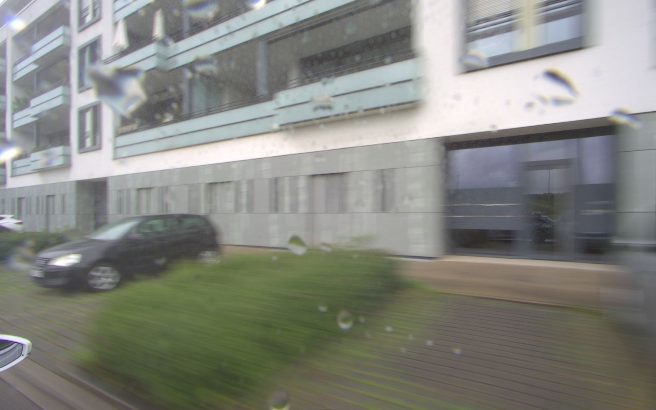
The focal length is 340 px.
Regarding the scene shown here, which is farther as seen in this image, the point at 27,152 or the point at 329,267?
the point at 27,152

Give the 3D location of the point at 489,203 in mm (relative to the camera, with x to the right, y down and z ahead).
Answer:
(4553, -203, 9459)

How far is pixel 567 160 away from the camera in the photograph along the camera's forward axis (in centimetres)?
857

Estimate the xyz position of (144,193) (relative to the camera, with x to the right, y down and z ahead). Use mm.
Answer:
(-9315, -867, 16981)

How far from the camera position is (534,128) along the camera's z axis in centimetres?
810

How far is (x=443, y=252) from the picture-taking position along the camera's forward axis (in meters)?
9.76

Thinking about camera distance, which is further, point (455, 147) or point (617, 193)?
point (455, 147)

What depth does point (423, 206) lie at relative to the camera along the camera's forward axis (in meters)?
9.39

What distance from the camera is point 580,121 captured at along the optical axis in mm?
7547

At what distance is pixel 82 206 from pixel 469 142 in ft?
73.7

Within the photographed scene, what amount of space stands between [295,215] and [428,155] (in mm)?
4908

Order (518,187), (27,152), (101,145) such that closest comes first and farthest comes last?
(518,187), (101,145), (27,152)

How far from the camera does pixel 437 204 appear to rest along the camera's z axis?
918cm

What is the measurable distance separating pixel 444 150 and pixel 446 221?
6.63 ft

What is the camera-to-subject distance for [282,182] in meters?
12.0

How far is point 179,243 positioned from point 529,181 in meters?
9.04

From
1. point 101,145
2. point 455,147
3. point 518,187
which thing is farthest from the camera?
point 101,145

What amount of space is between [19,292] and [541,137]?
12.6 m

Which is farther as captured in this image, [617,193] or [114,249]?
[617,193]

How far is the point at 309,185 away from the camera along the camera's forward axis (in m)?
11.5

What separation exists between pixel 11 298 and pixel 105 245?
1932 mm

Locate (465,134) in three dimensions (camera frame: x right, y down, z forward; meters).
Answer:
(3.60, -1.95, 8.81)

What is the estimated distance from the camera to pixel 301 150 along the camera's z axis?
457 inches
